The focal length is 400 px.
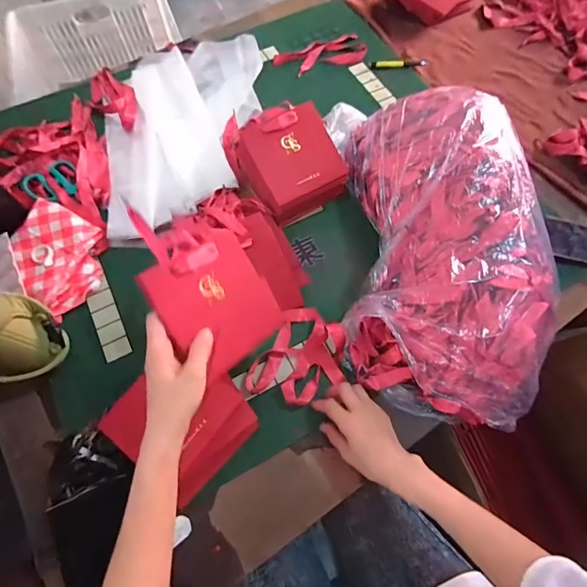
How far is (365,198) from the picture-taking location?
0.671 m

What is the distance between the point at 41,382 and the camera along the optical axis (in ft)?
1.943

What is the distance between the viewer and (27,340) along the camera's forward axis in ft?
1.774

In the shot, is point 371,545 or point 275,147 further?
point 275,147

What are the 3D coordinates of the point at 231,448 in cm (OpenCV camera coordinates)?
(-8.1, 20.8, 53.9)

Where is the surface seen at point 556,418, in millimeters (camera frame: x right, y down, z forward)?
(556, 264, 808)

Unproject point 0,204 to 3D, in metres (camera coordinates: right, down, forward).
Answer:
(-0.464, -0.142, 0.655)

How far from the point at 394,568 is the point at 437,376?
0.258 meters

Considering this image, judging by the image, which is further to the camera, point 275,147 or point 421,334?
point 275,147

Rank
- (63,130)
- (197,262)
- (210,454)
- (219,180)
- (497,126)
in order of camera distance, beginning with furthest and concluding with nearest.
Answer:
1. (63,130)
2. (219,180)
3. (497,126)
4. (210,454)
5. (197,262)

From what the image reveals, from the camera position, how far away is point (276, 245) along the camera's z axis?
2.038ft

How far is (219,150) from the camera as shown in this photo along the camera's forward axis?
0.747 meters

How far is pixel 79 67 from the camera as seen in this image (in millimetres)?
1284

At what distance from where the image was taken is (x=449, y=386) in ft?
1.662

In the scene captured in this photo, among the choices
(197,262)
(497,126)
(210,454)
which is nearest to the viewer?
(197,262)

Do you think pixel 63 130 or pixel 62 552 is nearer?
pixel 62 552

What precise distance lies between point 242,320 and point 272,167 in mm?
291

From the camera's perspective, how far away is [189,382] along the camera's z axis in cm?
40.5

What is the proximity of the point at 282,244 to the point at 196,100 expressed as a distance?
1.307ft

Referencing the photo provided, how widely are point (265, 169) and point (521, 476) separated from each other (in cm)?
84.1

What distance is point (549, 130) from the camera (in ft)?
2.432

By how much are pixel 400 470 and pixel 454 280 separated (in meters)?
0.245

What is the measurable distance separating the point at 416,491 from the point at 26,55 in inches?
58.35
